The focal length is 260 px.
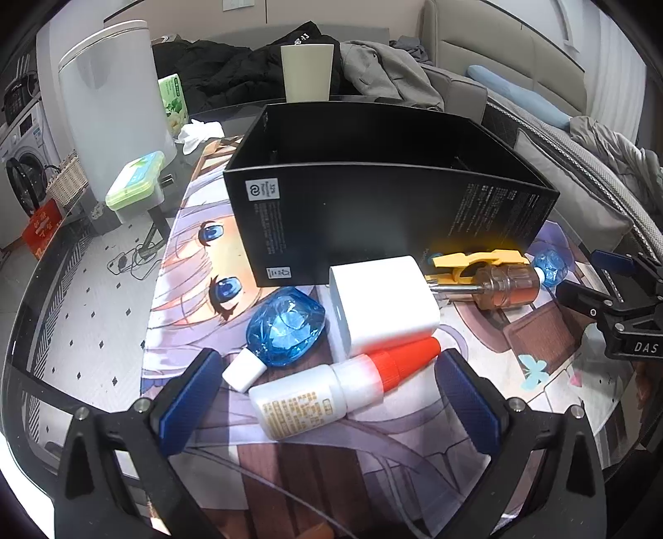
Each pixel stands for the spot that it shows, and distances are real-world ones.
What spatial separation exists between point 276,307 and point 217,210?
0.388ft

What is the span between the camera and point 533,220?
112 mm

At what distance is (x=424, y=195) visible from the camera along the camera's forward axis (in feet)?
0.327

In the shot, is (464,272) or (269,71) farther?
(269,71)

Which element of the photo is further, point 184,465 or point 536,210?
point 536,210

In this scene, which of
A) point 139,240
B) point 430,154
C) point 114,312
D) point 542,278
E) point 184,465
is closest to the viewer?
point 184,465

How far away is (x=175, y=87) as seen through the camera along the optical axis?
27.4cm

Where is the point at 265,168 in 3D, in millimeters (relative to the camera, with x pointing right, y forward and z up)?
(-24, 86, 39)

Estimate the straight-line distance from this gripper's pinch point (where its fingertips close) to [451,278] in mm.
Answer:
79

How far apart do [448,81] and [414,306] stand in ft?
3.079

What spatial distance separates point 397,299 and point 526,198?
90 mm

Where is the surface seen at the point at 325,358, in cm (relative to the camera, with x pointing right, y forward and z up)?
(-0.2, 11.6, -3.9)

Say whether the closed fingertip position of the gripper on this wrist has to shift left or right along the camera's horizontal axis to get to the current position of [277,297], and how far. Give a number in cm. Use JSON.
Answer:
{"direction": "left", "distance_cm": 2.5}

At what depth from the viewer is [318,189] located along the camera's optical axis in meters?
0.095

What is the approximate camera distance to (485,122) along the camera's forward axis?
0.797 metres

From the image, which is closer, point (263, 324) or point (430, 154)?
point (263, 324)

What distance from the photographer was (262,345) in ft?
0.351

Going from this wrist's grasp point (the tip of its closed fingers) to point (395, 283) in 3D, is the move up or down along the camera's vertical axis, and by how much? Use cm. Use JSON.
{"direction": "up", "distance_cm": 3.1}

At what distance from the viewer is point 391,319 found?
0.101m

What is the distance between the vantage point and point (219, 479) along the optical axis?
0.249 ft

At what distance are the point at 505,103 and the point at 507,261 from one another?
3.620 ft

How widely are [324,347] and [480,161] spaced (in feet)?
0.601

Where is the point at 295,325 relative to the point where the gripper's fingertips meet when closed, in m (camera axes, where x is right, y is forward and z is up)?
(-0.016, -0.017, 0.012)

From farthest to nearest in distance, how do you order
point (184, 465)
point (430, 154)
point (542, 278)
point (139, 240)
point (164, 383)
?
point (139, 240), point (430, 154), point (542, 278), point (164, 383), point (184, 465)

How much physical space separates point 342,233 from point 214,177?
0.183m

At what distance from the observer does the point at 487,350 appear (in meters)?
0.117

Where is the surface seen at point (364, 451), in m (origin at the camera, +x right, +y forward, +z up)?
(0.014, 0.089, -0.074)
